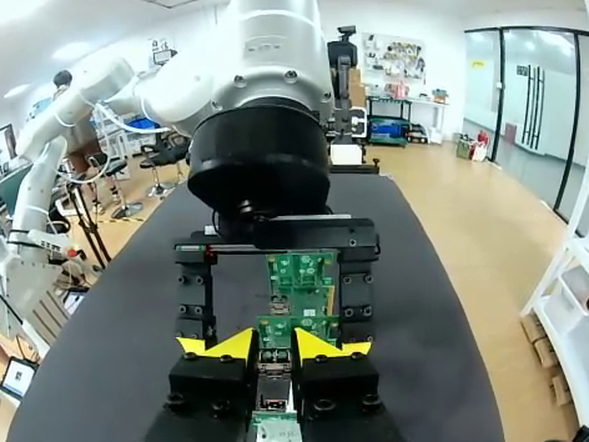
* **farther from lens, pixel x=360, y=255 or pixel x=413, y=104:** Pixel x=413, y=104
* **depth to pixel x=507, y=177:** 104.6 inches
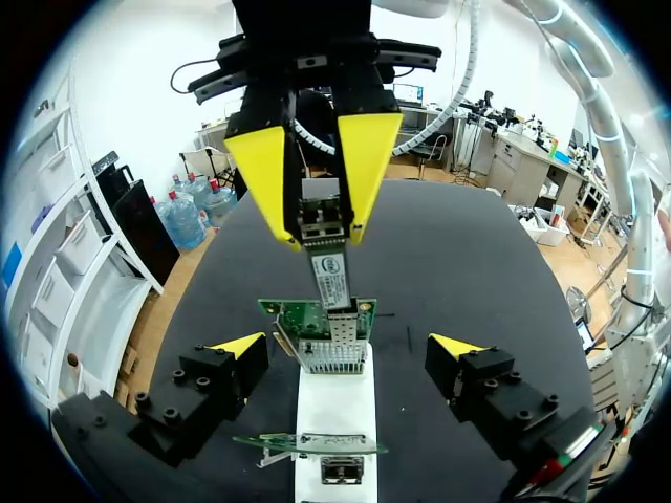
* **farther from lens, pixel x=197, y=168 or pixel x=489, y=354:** Pixel x=197, y=168
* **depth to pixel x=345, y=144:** 3.2 inches
